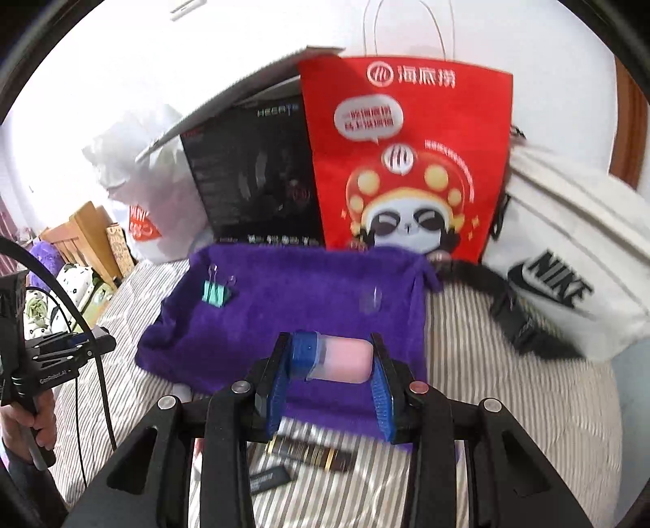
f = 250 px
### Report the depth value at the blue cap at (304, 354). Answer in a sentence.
It's 9.2 cm away.

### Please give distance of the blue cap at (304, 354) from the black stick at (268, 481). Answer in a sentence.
That's roughly 17.5 cm.

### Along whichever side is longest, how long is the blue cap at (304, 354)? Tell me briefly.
Estimated 2.0 cm.

